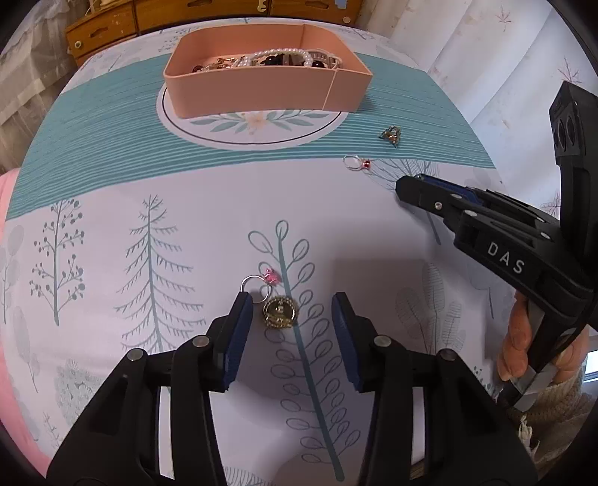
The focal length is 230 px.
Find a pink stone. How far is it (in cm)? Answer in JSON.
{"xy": [262, 284], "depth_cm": 13.3}
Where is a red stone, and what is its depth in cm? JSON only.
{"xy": [357, 163], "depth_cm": 17.7}
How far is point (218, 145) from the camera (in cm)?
16.3
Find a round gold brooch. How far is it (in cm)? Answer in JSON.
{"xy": [279, 312], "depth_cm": 12.8}
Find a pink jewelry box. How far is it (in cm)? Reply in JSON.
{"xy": [254, 94], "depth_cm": 16.4}
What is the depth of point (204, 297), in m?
0.124
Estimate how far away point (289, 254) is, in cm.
14.2
